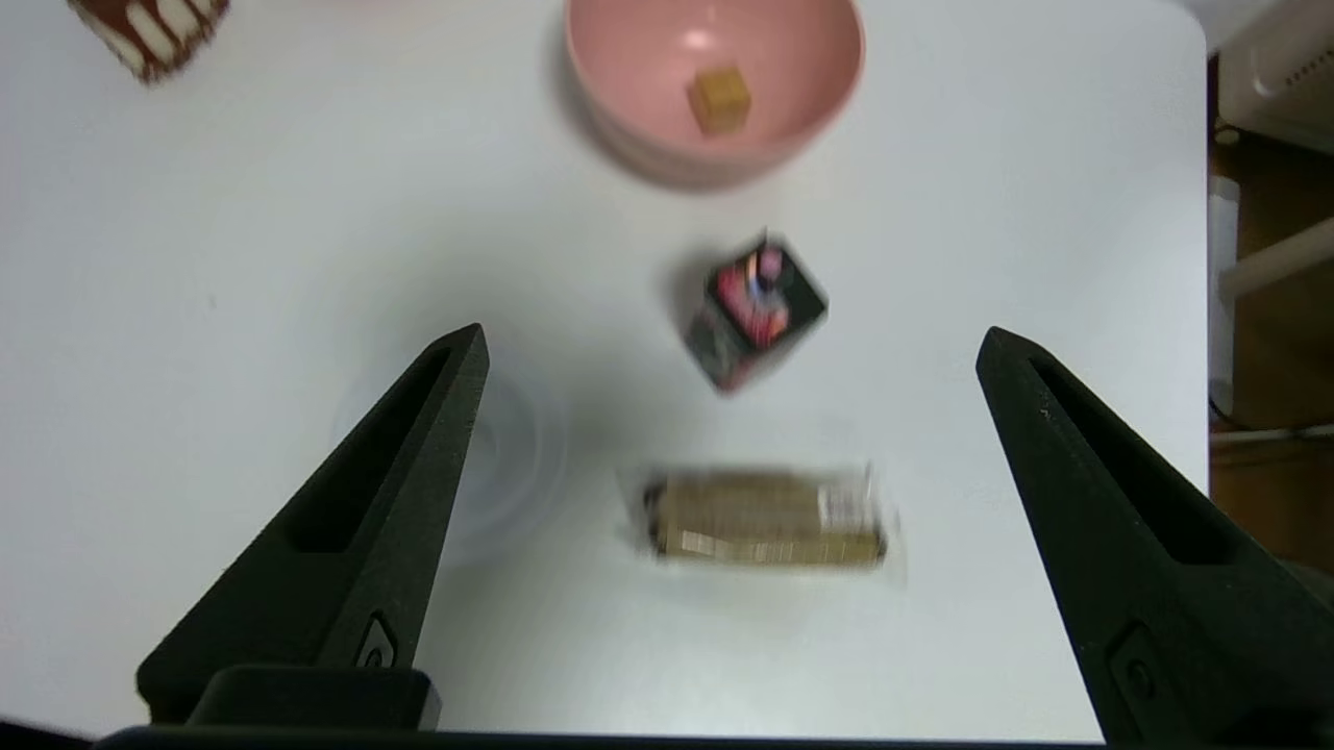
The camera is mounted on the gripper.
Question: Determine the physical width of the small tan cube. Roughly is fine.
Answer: It measures about 34 mm.

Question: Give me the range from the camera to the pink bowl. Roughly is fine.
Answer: 389 mm or so.

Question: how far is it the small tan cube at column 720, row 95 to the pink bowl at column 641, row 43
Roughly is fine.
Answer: Straight line: 56 mm.

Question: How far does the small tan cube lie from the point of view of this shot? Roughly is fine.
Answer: Close to 383 mm.

